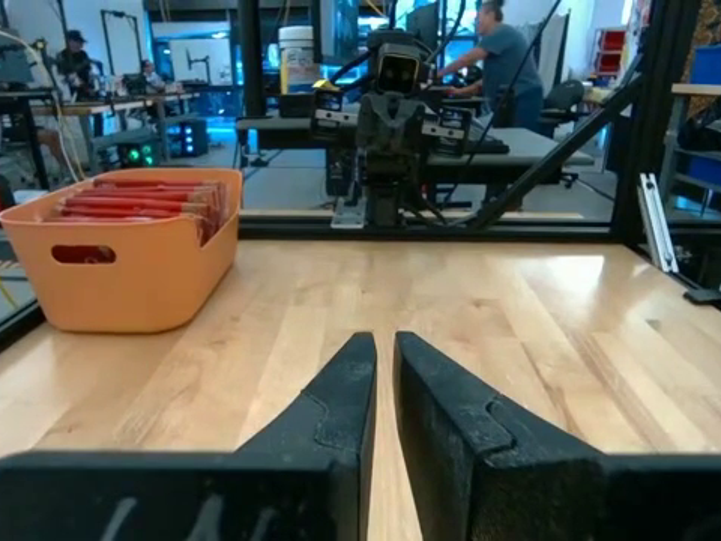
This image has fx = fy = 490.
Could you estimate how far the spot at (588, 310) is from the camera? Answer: About 1.7 feet.
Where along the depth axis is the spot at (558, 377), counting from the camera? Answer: About 1.3 feet.
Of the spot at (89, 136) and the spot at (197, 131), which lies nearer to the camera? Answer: The spot at (89, 136).
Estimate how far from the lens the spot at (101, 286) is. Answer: About 1.4 feet.
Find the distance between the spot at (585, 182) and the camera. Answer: About 16.3 feet.
